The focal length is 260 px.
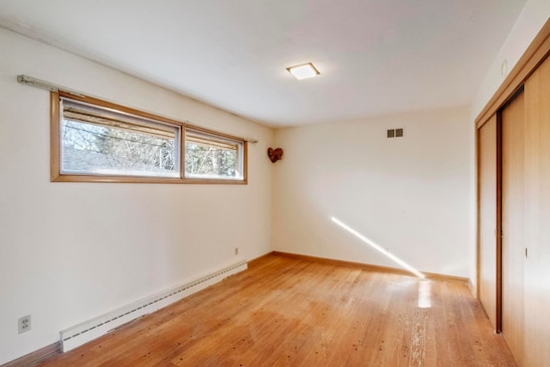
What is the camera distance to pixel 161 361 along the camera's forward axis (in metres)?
2.00

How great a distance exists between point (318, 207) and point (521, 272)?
10.2ft

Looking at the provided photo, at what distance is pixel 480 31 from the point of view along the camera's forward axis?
1.87 meters

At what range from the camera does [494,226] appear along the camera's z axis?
2.39m

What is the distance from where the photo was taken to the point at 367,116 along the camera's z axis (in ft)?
13.7

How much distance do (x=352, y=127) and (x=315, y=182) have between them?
1.16 meters

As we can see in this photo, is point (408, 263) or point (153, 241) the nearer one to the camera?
point (153, 241)

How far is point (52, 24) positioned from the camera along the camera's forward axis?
6.30 feet

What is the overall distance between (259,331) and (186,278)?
1.33m

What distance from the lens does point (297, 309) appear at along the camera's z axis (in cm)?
286

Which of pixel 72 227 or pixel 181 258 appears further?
pixel 181 258

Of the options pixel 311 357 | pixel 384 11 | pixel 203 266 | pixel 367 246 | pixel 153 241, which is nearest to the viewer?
pixel 384 11

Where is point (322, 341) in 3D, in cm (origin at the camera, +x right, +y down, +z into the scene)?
(43, 142, 224)

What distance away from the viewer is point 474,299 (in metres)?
2.97

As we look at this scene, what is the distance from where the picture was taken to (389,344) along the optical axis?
216 cm

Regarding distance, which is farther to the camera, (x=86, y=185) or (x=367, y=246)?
(x=367, y=246)

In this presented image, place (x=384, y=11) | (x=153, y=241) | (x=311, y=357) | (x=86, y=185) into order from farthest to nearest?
(x=153, y=241)
(x=86, y=185)
(x=311, y=357)
(x=384, y=11)

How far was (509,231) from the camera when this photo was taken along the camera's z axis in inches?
81.7

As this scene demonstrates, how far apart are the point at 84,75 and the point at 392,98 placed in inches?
130

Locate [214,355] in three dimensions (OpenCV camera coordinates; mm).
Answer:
(-490, 1409, 2057)

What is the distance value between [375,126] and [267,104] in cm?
184

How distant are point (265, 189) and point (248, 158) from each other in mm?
785

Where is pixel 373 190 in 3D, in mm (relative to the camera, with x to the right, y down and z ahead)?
(1634, 125, 4208)
